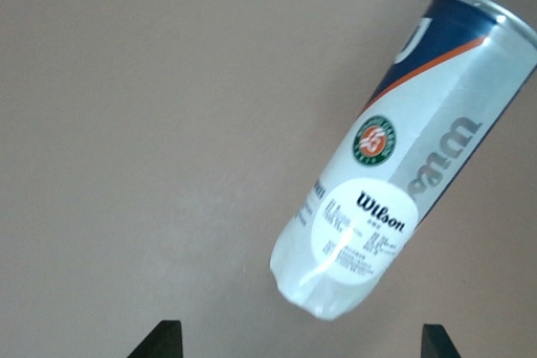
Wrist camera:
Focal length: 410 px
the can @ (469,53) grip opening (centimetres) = 6.7
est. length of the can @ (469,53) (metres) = 0.211
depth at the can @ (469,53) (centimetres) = 21.3
